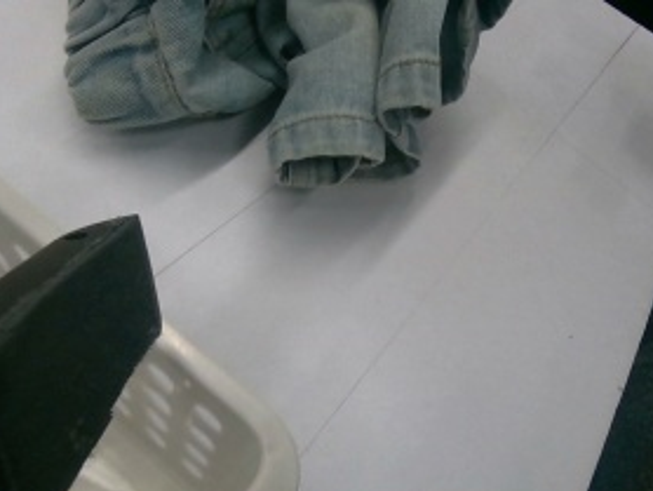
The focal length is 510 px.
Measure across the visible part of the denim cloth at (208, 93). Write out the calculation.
Actual span: about 18.9 cm
Edge pixels: (71, 93), (459, 93)
Span in pixels = 459 - 71 = 388 px
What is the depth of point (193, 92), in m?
0.215
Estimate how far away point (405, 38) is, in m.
0.210
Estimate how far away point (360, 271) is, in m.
0.244
